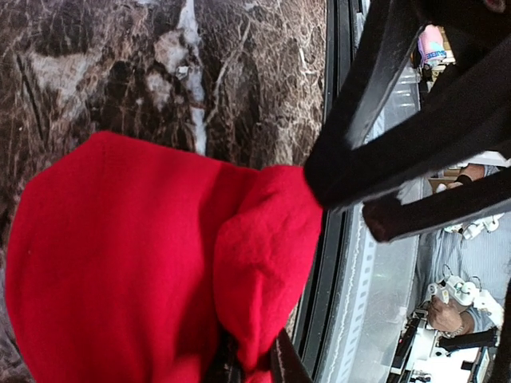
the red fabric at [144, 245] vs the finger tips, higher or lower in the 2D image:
Higher.
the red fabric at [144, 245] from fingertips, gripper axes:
Left 2.8 cm / up 4.6 cm / back 0.8 cm.
